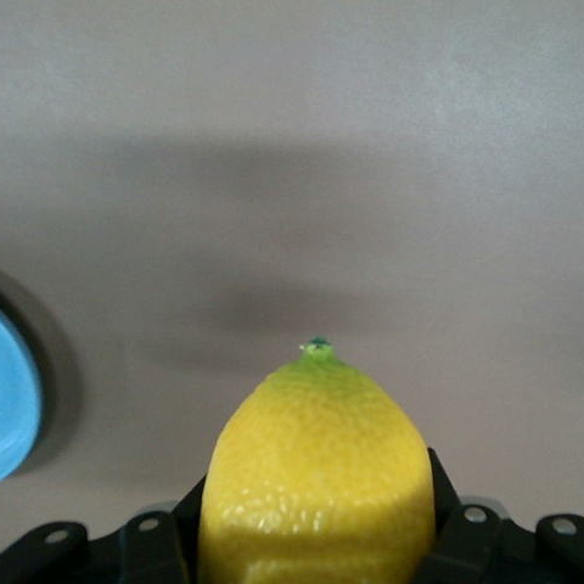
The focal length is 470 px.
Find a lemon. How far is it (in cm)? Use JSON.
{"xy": [318, 498], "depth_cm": 10.0}
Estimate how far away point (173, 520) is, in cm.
11.2
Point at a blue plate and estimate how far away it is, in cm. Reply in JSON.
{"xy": [5, 382], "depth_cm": 34.6}
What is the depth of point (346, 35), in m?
0.278
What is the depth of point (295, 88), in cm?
28.8
